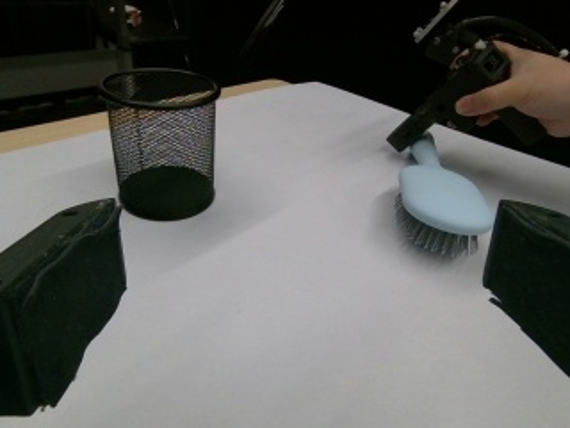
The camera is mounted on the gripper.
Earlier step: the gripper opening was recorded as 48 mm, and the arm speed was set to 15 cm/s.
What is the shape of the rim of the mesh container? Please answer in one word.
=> Circular
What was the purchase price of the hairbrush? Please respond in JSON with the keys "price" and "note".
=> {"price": null, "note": "The price cannot be determined from the photo."}
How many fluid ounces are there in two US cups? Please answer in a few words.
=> 16 US fluid ounces
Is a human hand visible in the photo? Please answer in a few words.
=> Yes, a hand is visible.
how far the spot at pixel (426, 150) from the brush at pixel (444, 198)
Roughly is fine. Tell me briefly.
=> 0.13 meters
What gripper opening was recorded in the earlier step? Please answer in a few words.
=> 48 mm
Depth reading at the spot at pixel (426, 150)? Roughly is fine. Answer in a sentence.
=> That's 0.44 meters.
